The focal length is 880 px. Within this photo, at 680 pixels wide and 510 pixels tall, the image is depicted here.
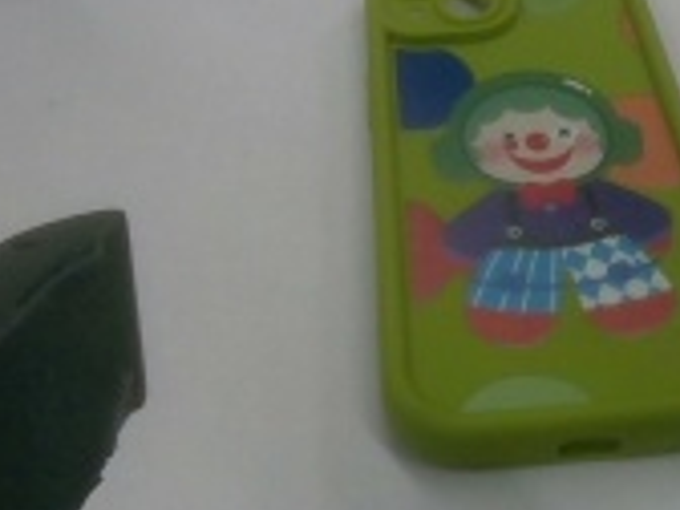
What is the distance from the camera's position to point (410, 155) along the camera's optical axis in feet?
0.66

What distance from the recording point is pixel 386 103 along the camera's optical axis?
0.21 metres

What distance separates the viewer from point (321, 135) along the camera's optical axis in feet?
0.73

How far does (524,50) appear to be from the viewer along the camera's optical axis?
21.6cm

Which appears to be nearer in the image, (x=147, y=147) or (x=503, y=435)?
(x=503, y=435)

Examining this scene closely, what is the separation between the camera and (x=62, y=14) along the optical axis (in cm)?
26.3

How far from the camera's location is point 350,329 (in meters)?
0.19

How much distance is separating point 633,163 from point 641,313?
0.04 m

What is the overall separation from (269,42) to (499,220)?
96mm

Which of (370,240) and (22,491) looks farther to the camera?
(370,240)

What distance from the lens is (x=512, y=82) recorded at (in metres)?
0.21

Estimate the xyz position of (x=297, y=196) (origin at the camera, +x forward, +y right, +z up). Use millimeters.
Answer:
(212, -9, 14)

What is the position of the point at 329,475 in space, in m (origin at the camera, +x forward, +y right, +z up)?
(0.171, -0.001, -0.041)

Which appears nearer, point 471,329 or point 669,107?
point 471,329

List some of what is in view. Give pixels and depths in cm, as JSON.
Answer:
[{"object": "case", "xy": [552, 204], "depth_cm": 18.6}]

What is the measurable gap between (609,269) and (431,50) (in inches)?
3.07

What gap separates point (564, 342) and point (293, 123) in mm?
96

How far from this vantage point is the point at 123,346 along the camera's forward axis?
0.248ft
